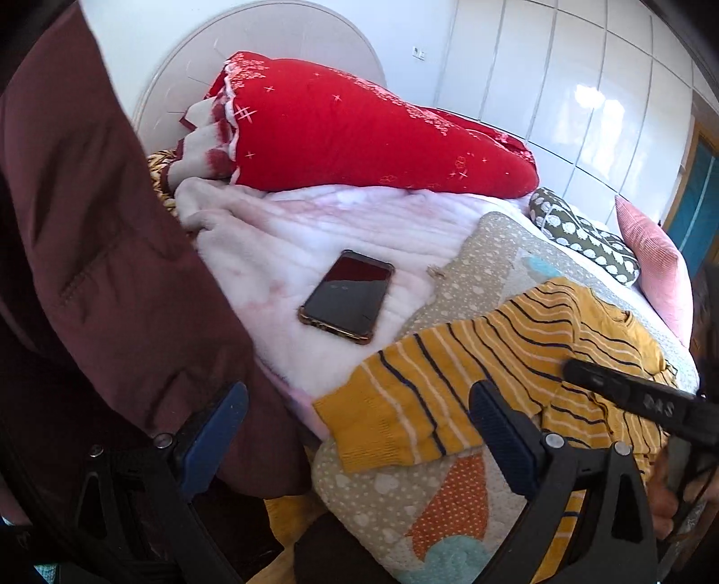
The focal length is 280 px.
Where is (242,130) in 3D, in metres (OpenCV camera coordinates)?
(-0.190, -0.287, 0.365)

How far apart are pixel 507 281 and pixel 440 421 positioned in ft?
0.947

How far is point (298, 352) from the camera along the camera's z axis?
246 millimetres

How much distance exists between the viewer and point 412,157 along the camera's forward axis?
533 mm

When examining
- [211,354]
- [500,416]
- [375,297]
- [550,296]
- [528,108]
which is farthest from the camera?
[528,108]

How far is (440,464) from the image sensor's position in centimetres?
18.7

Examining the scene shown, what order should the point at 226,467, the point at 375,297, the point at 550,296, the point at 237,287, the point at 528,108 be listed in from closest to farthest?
1. the point at 226,467
2. the point at 237,287
3. the point at 375,297
4. the point at 550,296
5. the point at 528,108

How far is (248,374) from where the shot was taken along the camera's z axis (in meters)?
0.161

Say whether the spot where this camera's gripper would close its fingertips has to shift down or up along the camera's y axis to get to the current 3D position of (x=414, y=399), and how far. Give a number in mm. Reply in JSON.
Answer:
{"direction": "down", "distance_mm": 41}

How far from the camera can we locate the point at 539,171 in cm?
161.9

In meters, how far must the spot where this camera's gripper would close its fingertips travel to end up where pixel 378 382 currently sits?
0.093

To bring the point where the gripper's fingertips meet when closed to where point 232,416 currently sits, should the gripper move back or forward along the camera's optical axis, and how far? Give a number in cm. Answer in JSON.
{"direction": "back", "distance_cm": 3.8}

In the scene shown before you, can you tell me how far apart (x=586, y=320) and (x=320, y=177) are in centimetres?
56.5

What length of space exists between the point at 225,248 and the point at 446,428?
0.290 metres

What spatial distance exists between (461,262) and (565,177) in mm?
1994

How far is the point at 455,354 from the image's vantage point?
0.247 m

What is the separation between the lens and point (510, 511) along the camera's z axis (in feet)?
0.519

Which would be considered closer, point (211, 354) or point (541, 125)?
point (211, 354)

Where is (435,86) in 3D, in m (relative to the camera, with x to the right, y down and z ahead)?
(0.649, -1.815, 1.720)

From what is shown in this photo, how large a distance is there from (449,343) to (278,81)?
52.5 cm

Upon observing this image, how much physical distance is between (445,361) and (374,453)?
105mm

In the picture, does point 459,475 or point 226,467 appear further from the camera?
point 459,475

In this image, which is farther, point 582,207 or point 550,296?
point 582,207

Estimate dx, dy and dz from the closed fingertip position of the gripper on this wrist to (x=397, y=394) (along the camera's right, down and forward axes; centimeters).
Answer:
(3.2, 3.8, 8.0)

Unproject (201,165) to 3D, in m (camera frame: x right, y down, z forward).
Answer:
(-0.304, -0.270, 0.431)

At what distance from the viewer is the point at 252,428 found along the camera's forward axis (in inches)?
6.50

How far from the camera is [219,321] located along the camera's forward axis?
5.34 inches
